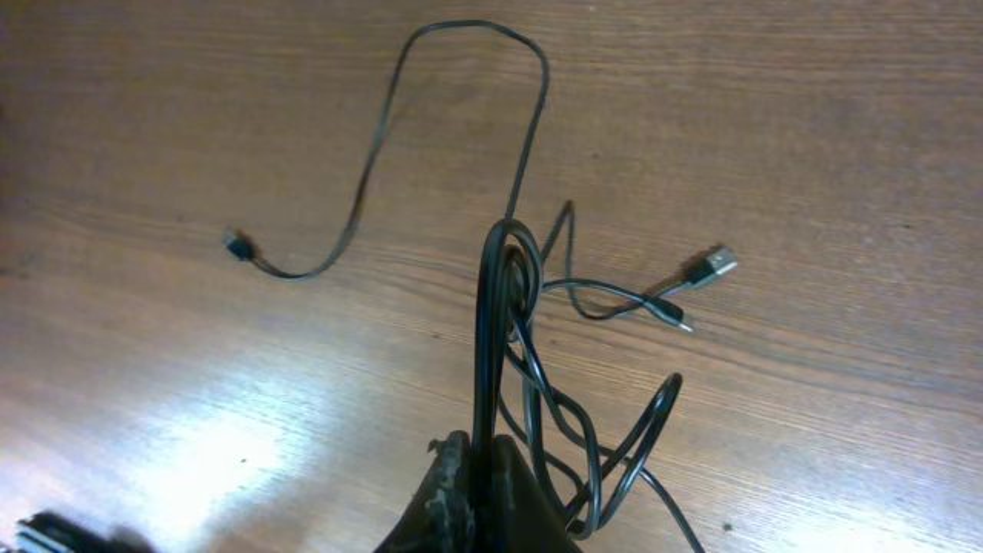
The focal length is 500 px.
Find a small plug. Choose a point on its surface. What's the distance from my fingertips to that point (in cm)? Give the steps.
Where the fingertips would meet: pixel (486, 458), depth ≈ 9.5 cm
Small plug: pixel (711, 268), depth ≈ 30.9 cm
Ahead = object depth − fingertip depth = 30.9 − 9.5 = 21.4 cm
Right of the fingertips ≈ 14.0 cm
Down from the fingertips ≈ -3.9 cm
Distance = √(ahead² + right² + down²) = √(21.4² + 14.0² + (-3.9)²) = 25.9 cm
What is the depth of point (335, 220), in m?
0.407
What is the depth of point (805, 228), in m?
0.292
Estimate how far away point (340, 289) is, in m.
0.407
